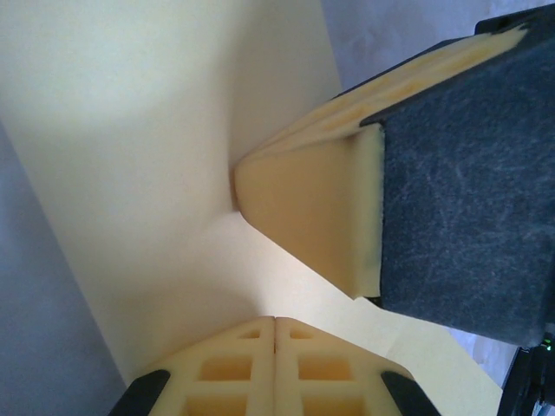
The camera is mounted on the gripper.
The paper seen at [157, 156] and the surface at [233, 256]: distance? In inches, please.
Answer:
1.2 in
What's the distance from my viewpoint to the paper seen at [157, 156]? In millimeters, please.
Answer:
72 mm
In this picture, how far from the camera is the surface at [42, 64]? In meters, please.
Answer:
0.058 m
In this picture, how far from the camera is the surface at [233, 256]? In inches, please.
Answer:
3.4 in
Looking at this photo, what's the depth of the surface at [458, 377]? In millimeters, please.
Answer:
208 mm
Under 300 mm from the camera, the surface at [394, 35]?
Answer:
yes
